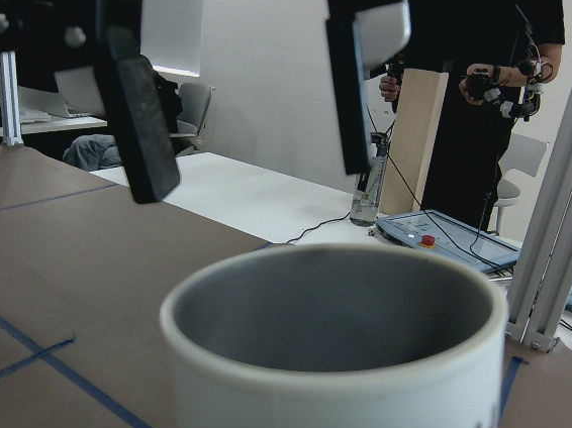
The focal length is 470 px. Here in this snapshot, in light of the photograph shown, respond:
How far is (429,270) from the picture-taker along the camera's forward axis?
139 millimetres

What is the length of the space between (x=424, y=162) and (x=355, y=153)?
118.4cm

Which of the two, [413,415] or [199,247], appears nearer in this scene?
[413,415]

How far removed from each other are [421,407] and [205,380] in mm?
42

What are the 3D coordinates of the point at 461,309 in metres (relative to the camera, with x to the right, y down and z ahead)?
(0.049, 0.026, 0.129)

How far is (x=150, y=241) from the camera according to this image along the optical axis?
0.75m

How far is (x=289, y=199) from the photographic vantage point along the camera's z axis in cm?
134.7

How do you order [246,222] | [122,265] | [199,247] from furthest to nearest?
[246,222] > [199,247] > [122,265]

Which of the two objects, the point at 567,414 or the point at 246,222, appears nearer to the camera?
the point at 567,414

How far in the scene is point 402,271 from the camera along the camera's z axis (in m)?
0.14

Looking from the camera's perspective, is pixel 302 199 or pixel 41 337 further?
pixel 302 199

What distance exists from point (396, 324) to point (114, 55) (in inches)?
4.40

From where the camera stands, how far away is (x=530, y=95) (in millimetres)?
1215

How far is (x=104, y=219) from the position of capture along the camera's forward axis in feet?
2.67

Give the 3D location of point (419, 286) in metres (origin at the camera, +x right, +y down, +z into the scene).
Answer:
(0.041, 0.022, 0.141)

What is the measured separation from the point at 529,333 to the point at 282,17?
2.58 m

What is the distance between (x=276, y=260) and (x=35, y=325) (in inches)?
18.68

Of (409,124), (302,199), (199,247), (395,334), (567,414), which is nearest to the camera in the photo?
(395,334)

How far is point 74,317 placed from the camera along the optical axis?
0.54m

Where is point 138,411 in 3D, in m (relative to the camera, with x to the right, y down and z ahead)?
(-0.132, 0.177, 0.419)

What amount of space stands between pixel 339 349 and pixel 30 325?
0.48 m

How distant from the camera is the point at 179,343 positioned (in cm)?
10.2

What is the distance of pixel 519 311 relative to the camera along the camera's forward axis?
560 mm
